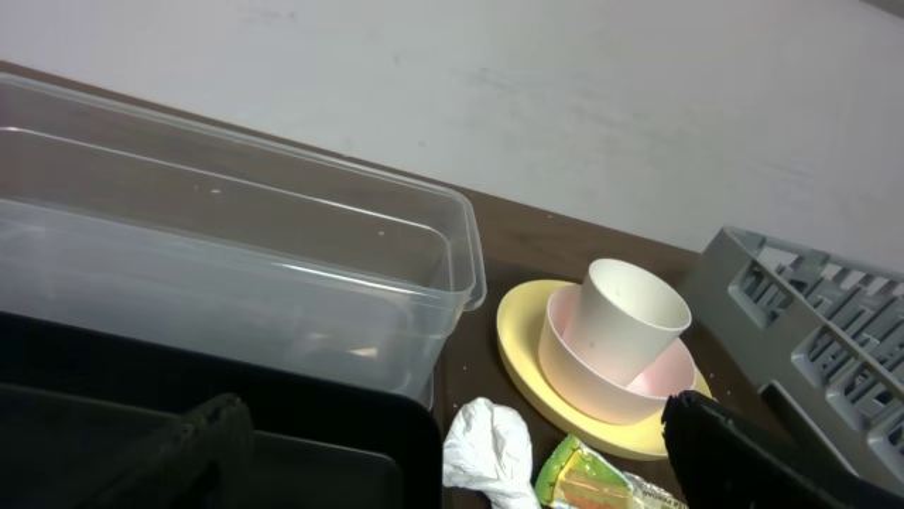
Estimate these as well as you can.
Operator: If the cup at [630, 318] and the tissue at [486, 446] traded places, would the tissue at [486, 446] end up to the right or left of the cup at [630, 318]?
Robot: right
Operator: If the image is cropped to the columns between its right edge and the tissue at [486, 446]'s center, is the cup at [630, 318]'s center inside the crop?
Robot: yes
